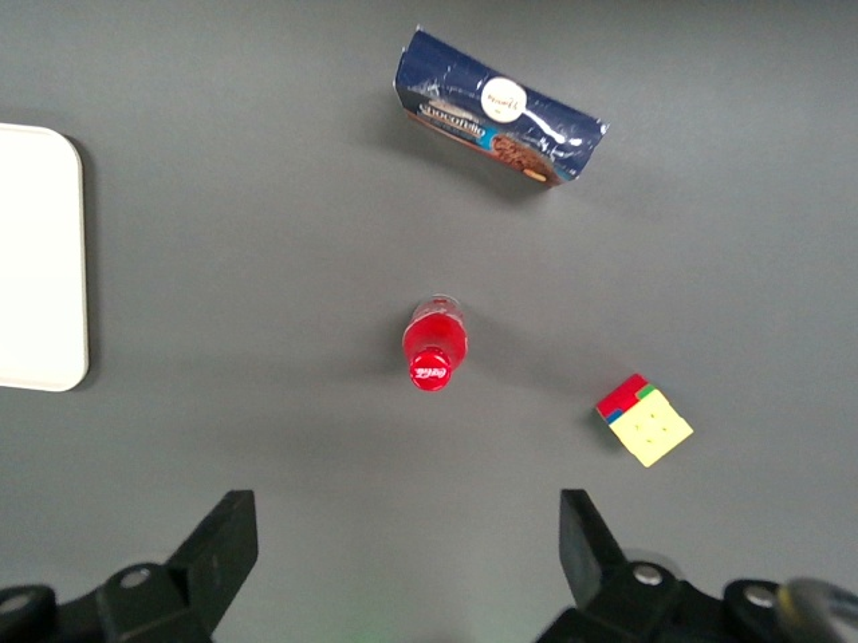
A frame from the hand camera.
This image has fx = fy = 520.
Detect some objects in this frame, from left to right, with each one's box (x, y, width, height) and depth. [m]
- white tray: [0, 123, 88, 268]; 0.532 m
- blue cookie package: [394, 27, 213, 159]; 0.366 m
- red bottle: [402, 295, 66, 96]; 0.364 m
- yellow toy block: [609, 390, 84, 78]; 0.476 m

